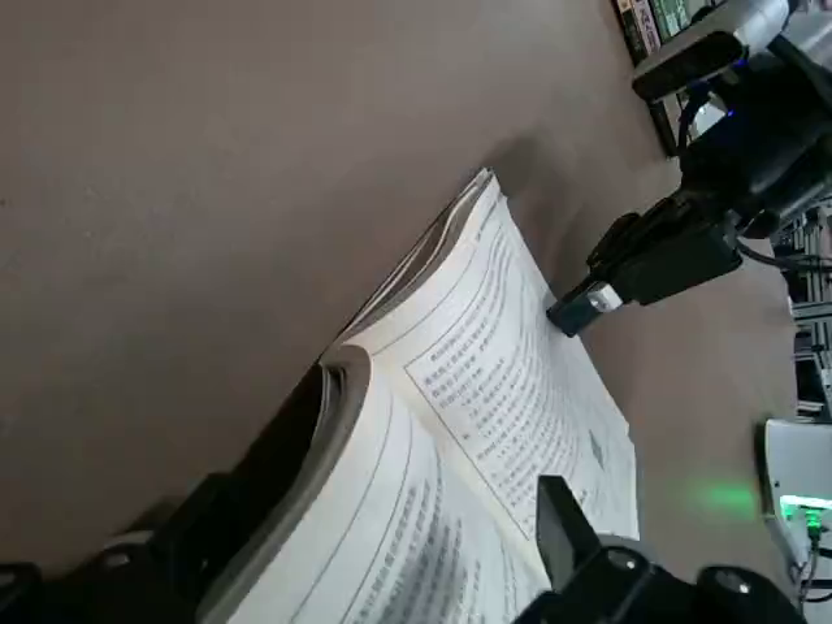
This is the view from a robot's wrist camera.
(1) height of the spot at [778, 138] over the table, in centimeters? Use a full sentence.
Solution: The spot at [778, 138] is 13.9 cm above the table.
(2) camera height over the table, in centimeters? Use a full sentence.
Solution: The lens's height over the table is 16.4 cm.
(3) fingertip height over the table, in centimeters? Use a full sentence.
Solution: To bring its tips level with the table, the hand must descend 4.5 cm.
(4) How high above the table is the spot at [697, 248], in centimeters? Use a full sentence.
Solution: The spot at [697, 248] is 9.9 cm above the table.
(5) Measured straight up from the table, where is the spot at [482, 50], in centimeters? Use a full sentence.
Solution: Measured up from the table, the spot at [482, 50] is at 0.0 cm.
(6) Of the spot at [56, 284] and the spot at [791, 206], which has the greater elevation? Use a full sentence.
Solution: Of the spot at [56, 284] and the spot at [791, 206], the spot at [791, 206] is higher.
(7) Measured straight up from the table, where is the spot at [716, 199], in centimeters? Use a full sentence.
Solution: Relative to the table, the height of the spot at [716, 199] is 10.7 cm.
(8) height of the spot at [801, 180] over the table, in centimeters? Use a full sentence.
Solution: Measured up from the table, the spot at [801, 180] is at 14.4 cm.
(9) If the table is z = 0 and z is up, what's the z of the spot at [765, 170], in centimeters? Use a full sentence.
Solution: The spot at [765, 170] is 13.1 cm above the table.
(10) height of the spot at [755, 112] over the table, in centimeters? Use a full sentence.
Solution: Measured up from the table, the spot at [755, 112] is at 13.1 cm.
